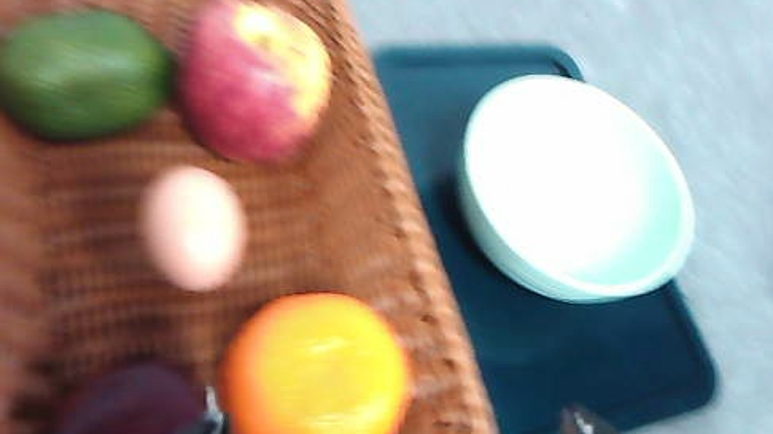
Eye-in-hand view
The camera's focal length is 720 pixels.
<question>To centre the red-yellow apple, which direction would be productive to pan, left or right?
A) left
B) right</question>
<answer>A</answer>
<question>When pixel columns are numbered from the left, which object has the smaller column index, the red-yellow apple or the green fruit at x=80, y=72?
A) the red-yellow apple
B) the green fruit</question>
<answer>B</answer>
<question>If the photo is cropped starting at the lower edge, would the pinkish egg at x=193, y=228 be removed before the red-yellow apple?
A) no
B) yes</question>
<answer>B</answer>
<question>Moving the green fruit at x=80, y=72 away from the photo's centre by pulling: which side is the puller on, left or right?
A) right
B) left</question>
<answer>B</answer>
